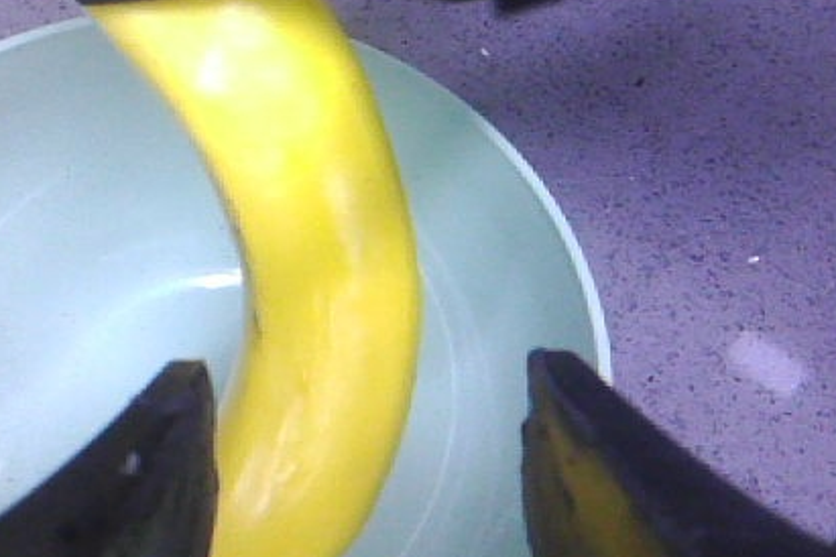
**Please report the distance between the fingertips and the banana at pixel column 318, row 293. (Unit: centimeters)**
5.4 centimeters

